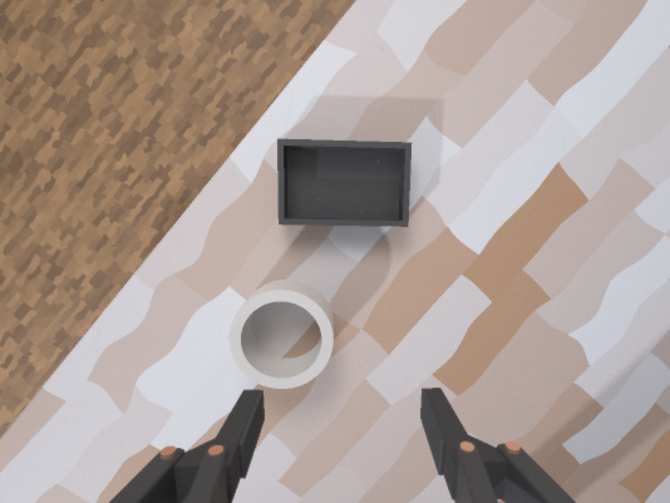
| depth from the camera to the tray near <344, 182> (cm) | 39.5 |
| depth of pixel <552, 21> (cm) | 37.7 |
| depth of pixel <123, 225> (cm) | 108.9 |
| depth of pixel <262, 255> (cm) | 40.7 |
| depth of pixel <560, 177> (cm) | 39.6 |
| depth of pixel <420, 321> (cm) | 41.6 |
